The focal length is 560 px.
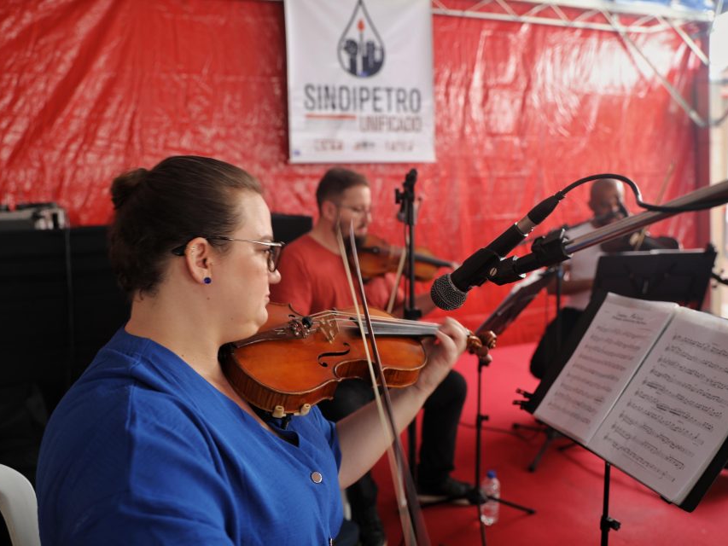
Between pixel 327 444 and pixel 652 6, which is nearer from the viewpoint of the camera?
pixel 327 444

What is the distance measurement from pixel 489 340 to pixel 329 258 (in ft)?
3.54

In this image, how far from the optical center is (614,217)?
315 cm

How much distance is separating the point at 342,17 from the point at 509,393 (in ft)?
9.69

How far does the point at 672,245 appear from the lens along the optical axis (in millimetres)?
3577

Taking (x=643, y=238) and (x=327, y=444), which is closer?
(x=327, y=444)

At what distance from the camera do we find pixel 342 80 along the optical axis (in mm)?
4225

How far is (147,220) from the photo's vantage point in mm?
1001

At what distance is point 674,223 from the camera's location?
563cm

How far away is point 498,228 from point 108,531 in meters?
4.66

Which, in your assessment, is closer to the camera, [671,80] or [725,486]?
[725,486]

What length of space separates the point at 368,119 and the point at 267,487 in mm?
3752

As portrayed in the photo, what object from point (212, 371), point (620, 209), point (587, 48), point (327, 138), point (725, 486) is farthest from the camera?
point (587, 48)

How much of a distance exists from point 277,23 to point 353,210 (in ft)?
7.16

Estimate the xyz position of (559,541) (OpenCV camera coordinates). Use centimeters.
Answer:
(74, 102, 215)

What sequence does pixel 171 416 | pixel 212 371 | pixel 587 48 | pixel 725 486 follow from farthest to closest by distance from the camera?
1. pixel 587 48
2. pixel 725 486
3. pixel 212 371
4. pixel 171 416

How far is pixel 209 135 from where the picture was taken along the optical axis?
4017mm

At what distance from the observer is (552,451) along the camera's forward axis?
294cm

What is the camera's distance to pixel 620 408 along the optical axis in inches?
50.2

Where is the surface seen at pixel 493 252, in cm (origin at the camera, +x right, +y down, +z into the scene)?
(23, -4, 101)

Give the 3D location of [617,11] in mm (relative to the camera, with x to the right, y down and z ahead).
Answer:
(2292, -2367, 5105)

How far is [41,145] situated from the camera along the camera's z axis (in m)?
3.61

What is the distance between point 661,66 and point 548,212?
5.55m
